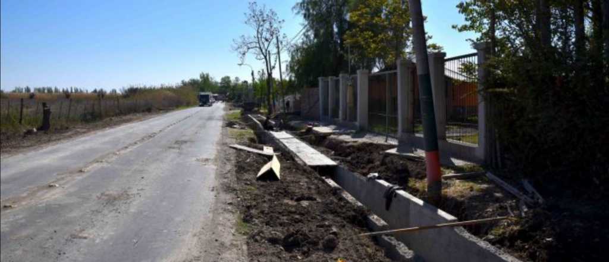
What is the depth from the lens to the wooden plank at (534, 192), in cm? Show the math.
Edge pixels: (521, 180), (542, 202)
Real size parallel to the image plane ≈ 40.7 cm
Size in pixels = √((542 - 521)² + (202 - 180)²) = 30 px
Focal length ≈ 530 px
Distance = focal length × real size / size in pixels = 530 × 40.7 / 30 = 719.0 cm
